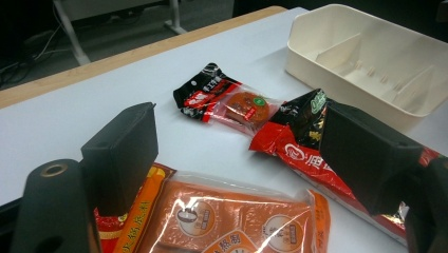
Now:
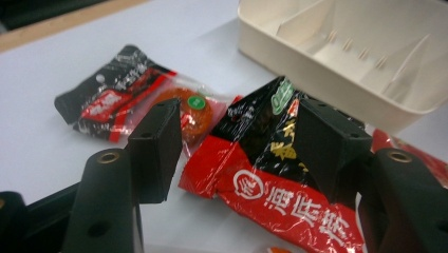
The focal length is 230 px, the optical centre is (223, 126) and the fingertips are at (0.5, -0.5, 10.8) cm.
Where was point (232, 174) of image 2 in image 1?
[284, 145]
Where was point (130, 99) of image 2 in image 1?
[214, 97]
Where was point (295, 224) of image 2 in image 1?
[325, 173]
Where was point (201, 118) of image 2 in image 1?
[262, 111]
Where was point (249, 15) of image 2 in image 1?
[295, 46]
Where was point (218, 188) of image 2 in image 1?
[277, 148]
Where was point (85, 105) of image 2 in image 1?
[185, 98]
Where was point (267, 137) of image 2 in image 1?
[307, 127]
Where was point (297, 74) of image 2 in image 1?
[330, 88]
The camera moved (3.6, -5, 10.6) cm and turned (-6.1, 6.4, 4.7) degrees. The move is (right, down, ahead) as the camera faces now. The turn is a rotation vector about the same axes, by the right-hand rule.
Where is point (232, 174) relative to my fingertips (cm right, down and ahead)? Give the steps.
In image 1: (284, 145)
Lens distortion: small
Without the rotation = (284, 145) rotated by (6.1, -6.4, -4.7) degrees = (257, 116)
Parallax in y = 116 - 174 = -58 px
Pixels from centre = 116 - 126 = -10 px
Depth = (focal length * move down - pixels from centre * move ahead) / parallax = (230 * (-5) - (-10) * 10.6) / (-58) = (-1150 - (-106)) / (-58) = -1044 / (-58) = 18.0 cm
Right of the camera = (x - centre x) * depth / focal length = (232 - 223) * 18.0 / 230 = 0.7 cm
Down from the camera = (y - centre y) * depth / focal length = (174 - 126) * 18.0 / 230 = 3.8 cm
Offset = (right, down, depth) - fingertips = (0.7, 3.8, 18.0) - (0.5, -0.5, 10.8) = (0.2, 4.3, 7.2) cm
Between the fingers? no
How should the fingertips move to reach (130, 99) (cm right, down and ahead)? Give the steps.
In image 1: (214, 97)
Lens distortion: small
Without the rotation = (214, 97) rotated by (6.1, -6.4, -4.7) degrees = (184, 73)
Parallax in x = 184 - 130 = 54 px
Pixels from centre = 184 - 223 = -39 px
Depth = (focal length * move right - pixels from centre * move ahead) / parallax = (230 * 3.6 - (-39) * 10.6) / 54 = (828 - (-413.4)) / 54 = 1241.4 / 54 = 23.0 cm
Right of the camera = (x - centre x) * depth / focal length = (130 - 223) * 23.0 / 230 = -9.3 cm
Down from the camera = (y - centre y) * depth / focal length = (99 - 126) * 23.0 / 230 = -2.7 cm
Offset = (right, down, depth) - fingertips = (-9.3, -2.7, 23.0) - (0.5, -0.5, 10.8) = (-9.8, -2.2, 12.2) cm
Between the fingers? no
